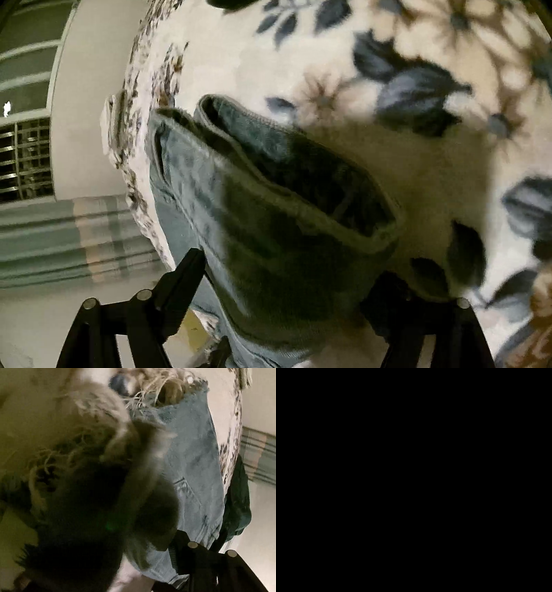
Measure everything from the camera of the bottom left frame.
Which one is less deep in the scene, the dark green cloth at pixel <239, 501> or the floral blanket at pixel <223, 408>?

floral blanket

How far is the floral blanket at pixel <223, 408> located from the dark green cloth at pixel <239, 501>? (Unit: inches) Just the number.

41.8

The spot at <234, 545> or the spot at <224, 433>: which one is nearer the camera?

spot at <224, 433>

Give the depth of the spot at <240, 494> relative to the camera. (Unit: inches) Just the number.

39.7

